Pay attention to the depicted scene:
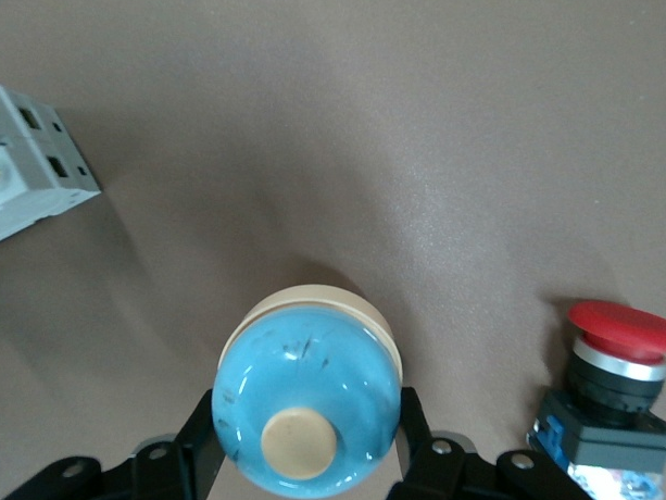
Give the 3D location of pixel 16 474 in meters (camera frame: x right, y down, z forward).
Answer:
(-0.134, 0.095, 0.178)

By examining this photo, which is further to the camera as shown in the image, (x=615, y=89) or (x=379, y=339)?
(x=615, y=89)

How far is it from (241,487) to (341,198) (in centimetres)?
13.0

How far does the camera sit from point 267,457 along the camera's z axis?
0.108 m

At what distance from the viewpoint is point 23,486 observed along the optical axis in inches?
3.92

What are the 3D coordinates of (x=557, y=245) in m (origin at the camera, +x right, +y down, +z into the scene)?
(0.088, -0.002, 0.163)

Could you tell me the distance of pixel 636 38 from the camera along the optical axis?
15.3 cm

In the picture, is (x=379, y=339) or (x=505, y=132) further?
(x=505, y=132)

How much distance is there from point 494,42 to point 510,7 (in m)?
0.013

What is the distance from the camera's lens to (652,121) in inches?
6.17

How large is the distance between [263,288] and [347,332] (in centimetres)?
5.6

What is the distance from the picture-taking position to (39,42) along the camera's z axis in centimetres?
15.4

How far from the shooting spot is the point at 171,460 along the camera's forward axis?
0.360ft

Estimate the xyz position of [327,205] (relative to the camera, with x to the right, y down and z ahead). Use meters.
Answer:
(-0.002, -0.017, 0.162)

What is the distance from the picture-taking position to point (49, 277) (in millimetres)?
166

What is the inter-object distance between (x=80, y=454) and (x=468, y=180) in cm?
19.6

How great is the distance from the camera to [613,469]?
14.4cm

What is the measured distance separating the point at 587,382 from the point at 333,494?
0.323 ft

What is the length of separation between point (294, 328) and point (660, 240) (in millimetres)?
149

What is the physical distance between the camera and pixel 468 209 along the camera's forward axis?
16.2 cm
